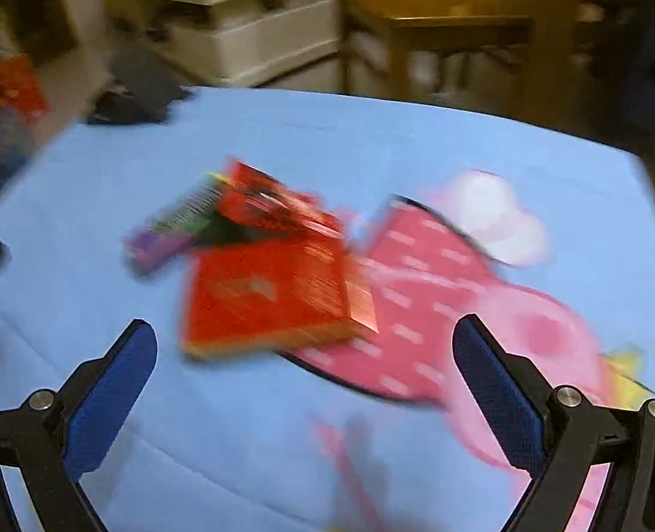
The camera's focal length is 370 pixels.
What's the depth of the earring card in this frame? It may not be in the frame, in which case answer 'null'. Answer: null
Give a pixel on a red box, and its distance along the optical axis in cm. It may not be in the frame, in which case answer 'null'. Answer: (x=268, y=295), 17.8 centimeters
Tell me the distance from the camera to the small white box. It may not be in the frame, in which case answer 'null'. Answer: null
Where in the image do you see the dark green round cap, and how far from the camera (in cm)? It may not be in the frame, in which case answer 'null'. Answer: null
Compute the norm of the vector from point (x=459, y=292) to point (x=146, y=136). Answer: 30.5 centimeters
